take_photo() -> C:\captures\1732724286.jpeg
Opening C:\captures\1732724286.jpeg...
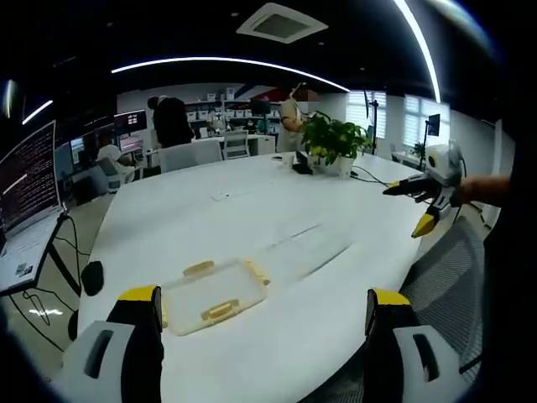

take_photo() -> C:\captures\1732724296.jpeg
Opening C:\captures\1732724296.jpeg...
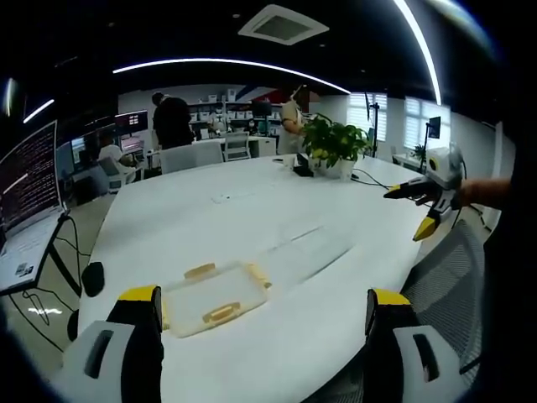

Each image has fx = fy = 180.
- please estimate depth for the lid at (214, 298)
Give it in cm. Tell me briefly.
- 26.4 cm from the camera.
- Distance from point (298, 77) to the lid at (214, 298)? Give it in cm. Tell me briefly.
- It comes to 653.5 cm.
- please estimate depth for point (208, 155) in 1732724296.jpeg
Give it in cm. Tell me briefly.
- The depth is 115.6 cm.
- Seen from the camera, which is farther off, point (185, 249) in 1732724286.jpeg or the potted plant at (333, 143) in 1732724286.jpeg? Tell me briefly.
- The potted plant at (333, 143) in 1732724286.jpeg, I'd say.
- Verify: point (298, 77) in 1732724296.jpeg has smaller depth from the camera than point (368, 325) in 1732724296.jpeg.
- no
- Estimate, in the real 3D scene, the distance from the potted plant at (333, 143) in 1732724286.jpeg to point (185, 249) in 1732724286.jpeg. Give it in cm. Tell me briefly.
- Roughly 77.9 cm in a straight line.
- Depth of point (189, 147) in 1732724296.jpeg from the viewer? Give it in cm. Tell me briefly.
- Roughly 107.4 cm from the viewpoint.
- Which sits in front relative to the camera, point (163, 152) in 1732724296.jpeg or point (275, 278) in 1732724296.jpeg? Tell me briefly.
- Point (275, 278) in 1732724296.jpeg is closer.
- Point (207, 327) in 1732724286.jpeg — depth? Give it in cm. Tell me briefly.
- The camera is 20.9 cm from point (207, 327) in 1732724286.jpeg.
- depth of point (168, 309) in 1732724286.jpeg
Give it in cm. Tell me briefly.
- Its depth is about 22.6 cm.
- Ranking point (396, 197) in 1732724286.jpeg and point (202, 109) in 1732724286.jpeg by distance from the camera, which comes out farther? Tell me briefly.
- I think point (202, 109) in 1732724286.jpeg.
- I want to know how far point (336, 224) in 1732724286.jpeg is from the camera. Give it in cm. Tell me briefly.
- That's 46.7 cm.
